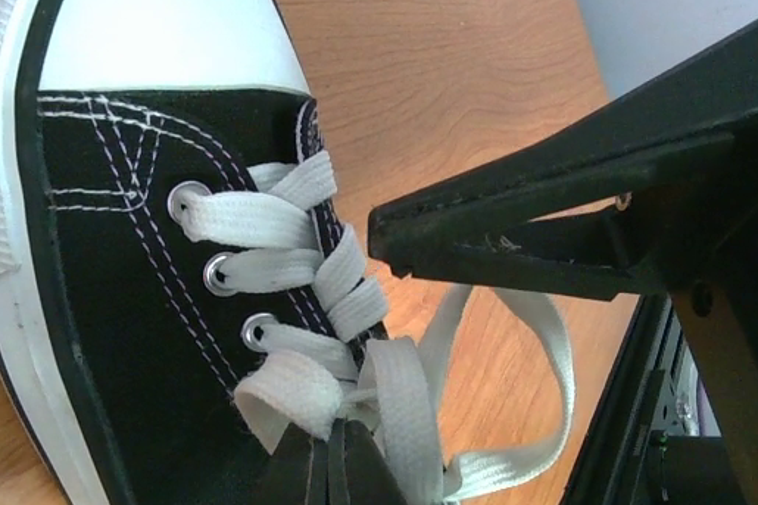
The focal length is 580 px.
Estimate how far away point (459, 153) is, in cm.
29.5
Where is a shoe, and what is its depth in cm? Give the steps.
Position in the image: (161, 264)
Endpoints: (12, 398), (329, 163)
Apparent span = sqrt((329 - 12)^2 + (398 - 163)^2) = 395 px
True span ≈ 8.2 cm
Depth = focal length * true span / apparent span = 580 * 8.2 / 395 = 12.0 cm
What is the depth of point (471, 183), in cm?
10.0
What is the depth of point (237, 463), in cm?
12.7
